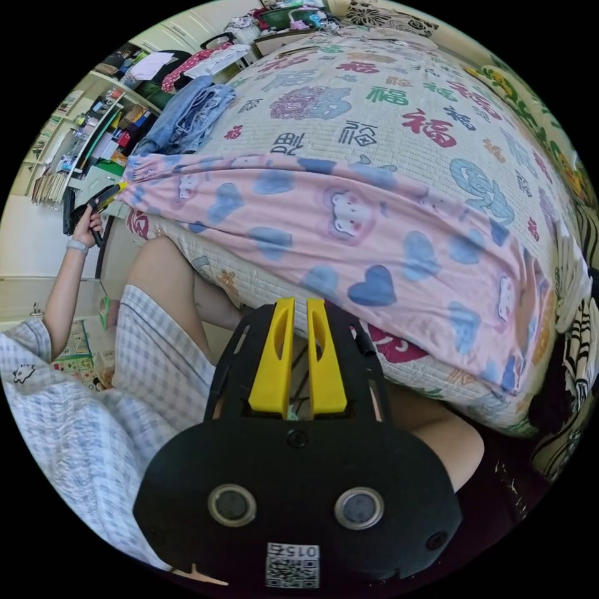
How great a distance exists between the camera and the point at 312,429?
4.8 cm

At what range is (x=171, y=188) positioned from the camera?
0.295 metres
